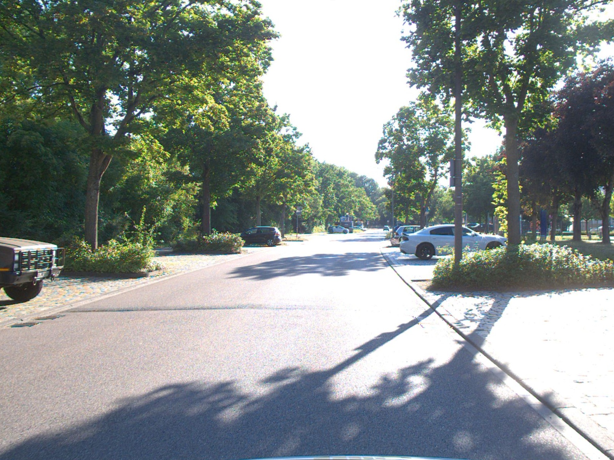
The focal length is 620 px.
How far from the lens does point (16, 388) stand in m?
6.25

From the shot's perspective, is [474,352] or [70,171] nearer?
[474,352]

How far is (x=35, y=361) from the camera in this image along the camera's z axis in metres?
7.47

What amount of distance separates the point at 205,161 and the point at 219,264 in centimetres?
1248

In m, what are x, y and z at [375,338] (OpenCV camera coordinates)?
(1.00, 1.49, 8.94)

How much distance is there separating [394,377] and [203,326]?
424 cm

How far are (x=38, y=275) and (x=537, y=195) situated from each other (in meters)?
47.2

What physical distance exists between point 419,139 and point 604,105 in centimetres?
1640

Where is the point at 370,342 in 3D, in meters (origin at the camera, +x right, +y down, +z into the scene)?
(0.88, 1.49, 8.57)

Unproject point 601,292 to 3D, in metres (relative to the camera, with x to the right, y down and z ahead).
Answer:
(6.32, 1.28, 13.06)

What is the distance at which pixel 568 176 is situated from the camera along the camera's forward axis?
1481 inches

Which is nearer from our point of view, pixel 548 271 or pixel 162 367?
pixel 162 367

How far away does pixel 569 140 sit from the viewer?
37.1 meters

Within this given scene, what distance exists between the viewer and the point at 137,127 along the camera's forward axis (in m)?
20.7

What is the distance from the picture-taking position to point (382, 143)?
44.2 m

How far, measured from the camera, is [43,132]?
27301 mm

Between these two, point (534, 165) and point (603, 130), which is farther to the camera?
point (534, 165)

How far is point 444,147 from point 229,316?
110 ft

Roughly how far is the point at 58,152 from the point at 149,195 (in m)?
12.7

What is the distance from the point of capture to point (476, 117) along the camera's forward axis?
49.5 ft

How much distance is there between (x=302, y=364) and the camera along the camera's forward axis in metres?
7.04

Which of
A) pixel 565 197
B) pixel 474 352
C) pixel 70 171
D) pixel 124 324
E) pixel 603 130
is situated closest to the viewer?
pixel 474 352

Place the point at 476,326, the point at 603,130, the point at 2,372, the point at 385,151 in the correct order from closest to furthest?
1. the point at 2,372
2. the point at 476,326
3. the point at 603,130
4. the point at 385,151
